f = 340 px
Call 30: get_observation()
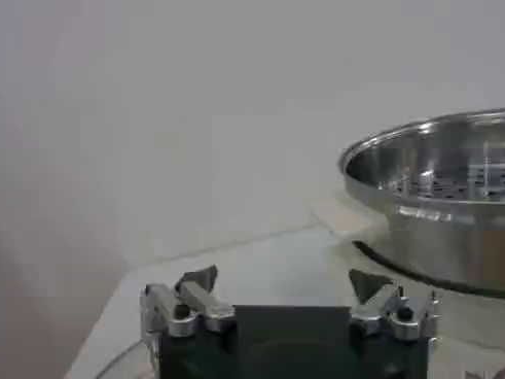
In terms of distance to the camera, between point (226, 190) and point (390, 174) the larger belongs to point (226, 190).
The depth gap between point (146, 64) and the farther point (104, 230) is 0.112 m.
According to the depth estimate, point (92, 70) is 0.621 m from the camera.
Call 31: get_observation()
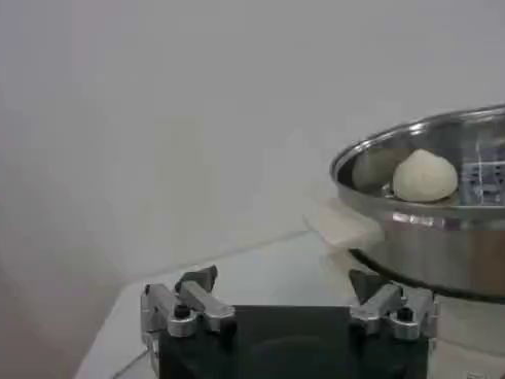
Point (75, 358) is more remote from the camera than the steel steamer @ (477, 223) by 0.612 m.
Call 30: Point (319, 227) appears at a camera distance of 0.704 m.
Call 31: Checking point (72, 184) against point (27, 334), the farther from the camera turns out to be point (27, 334).
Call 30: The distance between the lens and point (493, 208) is 0.205 m.
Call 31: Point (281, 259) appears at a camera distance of 0.647 m.
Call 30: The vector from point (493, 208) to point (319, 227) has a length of 0.504 m.
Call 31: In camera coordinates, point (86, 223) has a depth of 0.703 m.
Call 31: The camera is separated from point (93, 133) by 0.646 m.
